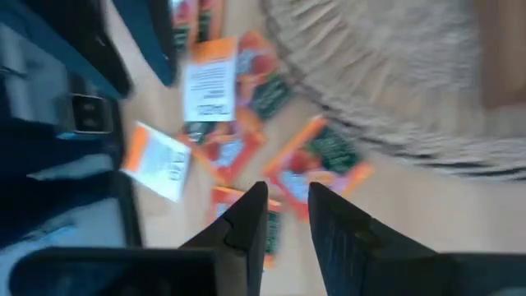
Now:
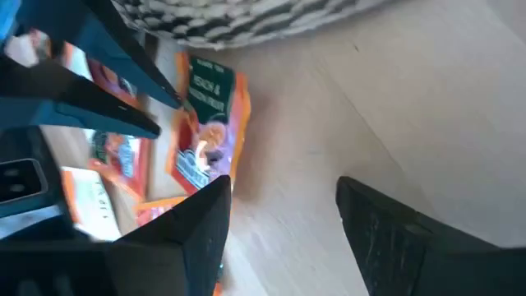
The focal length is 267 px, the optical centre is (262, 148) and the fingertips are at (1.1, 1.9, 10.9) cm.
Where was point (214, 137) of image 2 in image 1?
[326, 180]
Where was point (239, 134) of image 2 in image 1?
[349, 187]
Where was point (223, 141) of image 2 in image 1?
[333, 185]
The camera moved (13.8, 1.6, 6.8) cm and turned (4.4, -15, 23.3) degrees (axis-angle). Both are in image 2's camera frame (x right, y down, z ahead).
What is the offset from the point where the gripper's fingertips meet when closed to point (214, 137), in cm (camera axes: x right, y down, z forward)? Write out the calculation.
In image 1: (326, 180)
Lens distortion: small
Without the rotation = (326, 180) rotated by (-4.4, 15, -23.3) degrees = (419, 159)
Shift in x = 419 - 214 = 205 px
Pixels from centre = 419 - 262 = 157 px
Depth = (focal length · move right - pixels from centre · move ahead) / shift = (267 · 13.8 - 157 · 6.8) / 205 = (3684.6 - 1067.6) / 205 = 2617 / 205 = 12.8 cm
Right of the camera = (x - centre x) · depth / focal length = (214 - 262) · 12.8 / 267 = -2.3 cm
Down from the camera = (y - centre y) · depth / focal length = (137 - 148) · 12.8 / 267 = -0.5 cm
From the fingertips = (right, down, depth) - fingertips = (-2.3, -0.5, 12.8) - (1.1, 1.9, 10.9) = (-3.4, -2.4, 1.9) cm
If I closed now, would that point be between the fingertips? no
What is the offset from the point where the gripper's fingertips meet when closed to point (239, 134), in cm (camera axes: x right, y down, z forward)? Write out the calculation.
In image 1: (349, 187)
Lens distortion: small
Without the rotation = (349, 187) rotated by (-4.4, 15, -23.3) degrees = (450, 156)
Shift in x = 450 - 239 = 211 px
Pixels from centre = 450 - 262 = 188 px
Depth = (focal length · move right - pixels from centre · move ahead) / shift = (267 · 13.8 - 188 · 6.8) / 211 = (3684.6 - 1278.4) / 211 = 2406.2 / 211 = 11.4 cm
Right of the camera = (x - centre x) · depth / focal length = (239 - 262) · 11.4 / 267 = -1.0 cm
Down from the camera = (y - centre y) · depth / focal length = (134 - 148) · 11.4 / 267 = -0.6 cm
From the fingertips = (right, down, depth) - fingertips = (-1.0, -0.6, 11.4) - (1.1, 1.9, 10.9) = (-2.1, -2.5, 0.5) cm
If I closed now, would that point be between the fingertips? no
